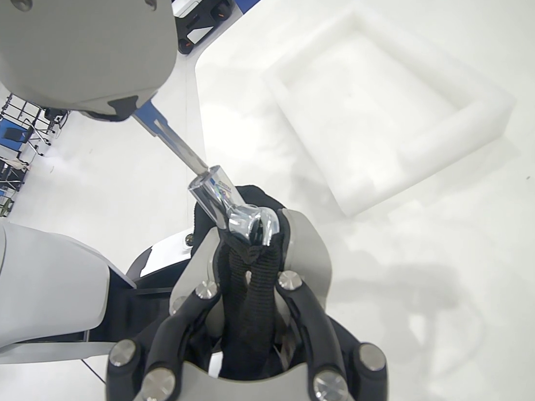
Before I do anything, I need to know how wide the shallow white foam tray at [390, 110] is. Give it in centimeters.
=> roughly 16.7 cm
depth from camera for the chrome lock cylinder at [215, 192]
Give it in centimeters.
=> Approximately 9.9 cm.
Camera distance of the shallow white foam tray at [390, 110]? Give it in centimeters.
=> Around 25.6 cm.
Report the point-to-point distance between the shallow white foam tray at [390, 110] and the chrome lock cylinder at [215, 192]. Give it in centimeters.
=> Looks like 26.7 cm.
